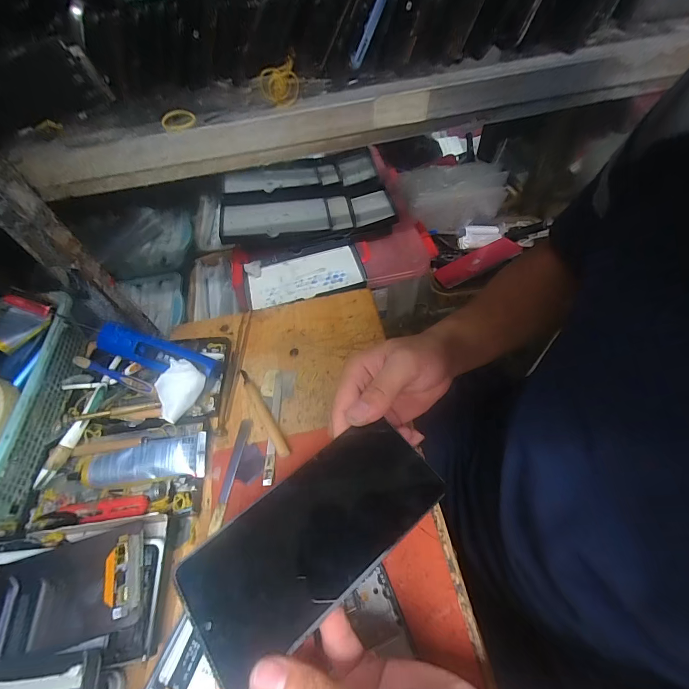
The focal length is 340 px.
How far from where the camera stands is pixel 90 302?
1.188 ft

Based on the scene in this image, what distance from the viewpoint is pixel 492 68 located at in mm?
292

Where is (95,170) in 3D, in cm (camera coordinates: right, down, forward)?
(-21.4, -14.9, 29.0)

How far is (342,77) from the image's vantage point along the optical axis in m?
0.306

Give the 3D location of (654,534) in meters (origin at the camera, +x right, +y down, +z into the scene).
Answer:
(0.195, 0.120, 0.212)

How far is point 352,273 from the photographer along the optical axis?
51.3 cm

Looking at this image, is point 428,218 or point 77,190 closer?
point 77,190

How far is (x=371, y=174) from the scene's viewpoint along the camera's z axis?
0.593m

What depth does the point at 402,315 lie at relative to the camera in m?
0.629

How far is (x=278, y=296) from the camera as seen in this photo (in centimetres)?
51.0

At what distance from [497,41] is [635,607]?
43.7 centimetres

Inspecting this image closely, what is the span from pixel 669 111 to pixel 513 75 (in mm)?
125

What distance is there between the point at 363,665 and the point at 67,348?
1.430ft

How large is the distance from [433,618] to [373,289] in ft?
1.344

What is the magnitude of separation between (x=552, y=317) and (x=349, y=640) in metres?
0.314

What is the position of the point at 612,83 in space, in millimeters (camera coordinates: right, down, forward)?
(240, -233, 302)

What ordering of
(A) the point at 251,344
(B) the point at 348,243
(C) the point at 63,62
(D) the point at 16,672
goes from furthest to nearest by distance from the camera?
(B) the point at 348,243 → (A) the point at 251,344 → (C) the point at 63,62 → (D) the point at 16,672

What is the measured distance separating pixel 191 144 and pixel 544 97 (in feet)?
1.029

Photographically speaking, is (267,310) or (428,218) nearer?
(267,310)

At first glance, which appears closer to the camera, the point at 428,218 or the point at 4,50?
the point at 4,50

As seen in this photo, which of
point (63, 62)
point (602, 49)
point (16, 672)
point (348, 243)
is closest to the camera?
point (16, 672)

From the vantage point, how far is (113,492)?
341mm

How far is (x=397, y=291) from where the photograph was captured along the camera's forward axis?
59.0 centimetres
